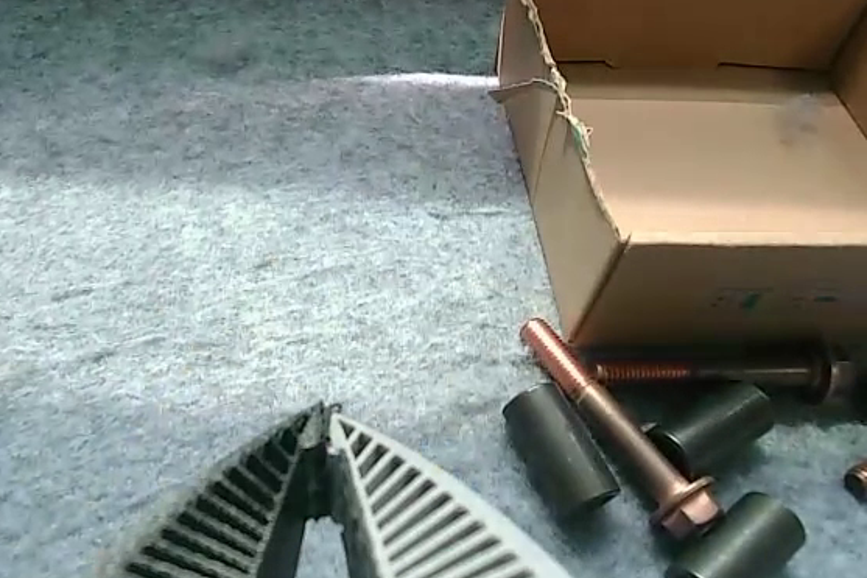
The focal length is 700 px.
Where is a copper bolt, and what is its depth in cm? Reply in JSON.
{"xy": [688, 508], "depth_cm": 18.0}
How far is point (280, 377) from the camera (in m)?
0.211
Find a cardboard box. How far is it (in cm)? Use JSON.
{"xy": [682, 92], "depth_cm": 29.7}
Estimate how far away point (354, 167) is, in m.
0.265
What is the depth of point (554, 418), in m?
0.191
